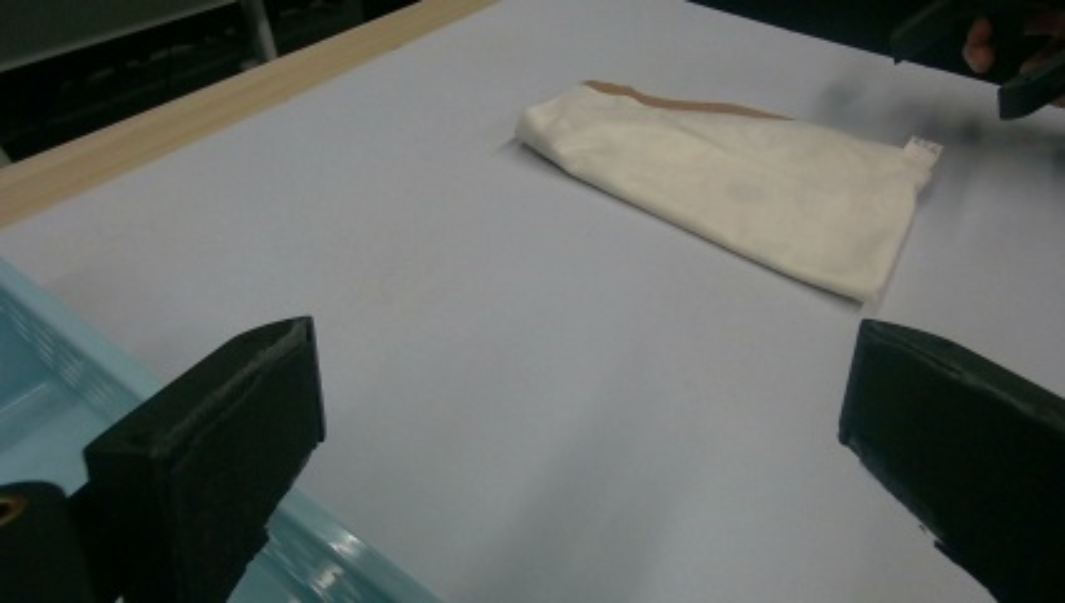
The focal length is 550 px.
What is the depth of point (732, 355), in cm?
25.7
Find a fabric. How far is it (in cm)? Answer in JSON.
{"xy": [797, 194], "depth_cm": 33.6}
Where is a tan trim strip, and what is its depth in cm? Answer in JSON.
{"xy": [61, 172], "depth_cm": 35.0}
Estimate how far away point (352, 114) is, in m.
0.379
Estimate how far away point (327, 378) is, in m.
0.237
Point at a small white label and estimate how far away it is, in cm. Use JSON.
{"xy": [923, 152], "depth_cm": 34.3}
